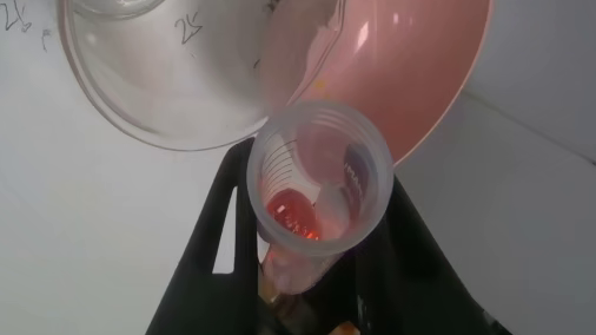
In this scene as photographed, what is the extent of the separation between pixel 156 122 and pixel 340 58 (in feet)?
0.439

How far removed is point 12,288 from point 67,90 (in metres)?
0.140

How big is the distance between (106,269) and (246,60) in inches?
7.02

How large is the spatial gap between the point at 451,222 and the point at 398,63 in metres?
0.415

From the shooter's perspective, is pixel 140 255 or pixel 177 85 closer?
pixel 177 85

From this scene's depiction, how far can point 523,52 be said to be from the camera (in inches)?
12.88

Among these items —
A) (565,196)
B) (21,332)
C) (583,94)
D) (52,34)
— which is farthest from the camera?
(565,196)

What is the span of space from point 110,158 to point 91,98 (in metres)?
0.045

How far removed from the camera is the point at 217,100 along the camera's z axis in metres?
0.242

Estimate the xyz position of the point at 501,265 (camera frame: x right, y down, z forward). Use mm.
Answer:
(291, 142, 567)

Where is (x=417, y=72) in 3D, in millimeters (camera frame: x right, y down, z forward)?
(83, -67, 275)

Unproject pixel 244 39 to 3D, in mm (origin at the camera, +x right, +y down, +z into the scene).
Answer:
(-32, -76, 227)

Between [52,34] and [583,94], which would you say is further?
[583,94]

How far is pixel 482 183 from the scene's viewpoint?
19.28 inches

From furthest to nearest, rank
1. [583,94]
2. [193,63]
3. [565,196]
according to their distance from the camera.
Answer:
[565,196] > [583,94] > [193,63]

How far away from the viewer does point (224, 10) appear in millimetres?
209

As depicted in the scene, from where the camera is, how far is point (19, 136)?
17.8 cm

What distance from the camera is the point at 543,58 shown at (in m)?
0.316

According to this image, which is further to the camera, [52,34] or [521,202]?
[521,202]

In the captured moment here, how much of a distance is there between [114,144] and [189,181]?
64 mm

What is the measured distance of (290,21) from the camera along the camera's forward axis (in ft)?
0.620

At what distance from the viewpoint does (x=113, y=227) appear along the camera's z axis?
248 mm

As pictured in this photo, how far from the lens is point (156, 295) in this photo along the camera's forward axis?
12.59 inches
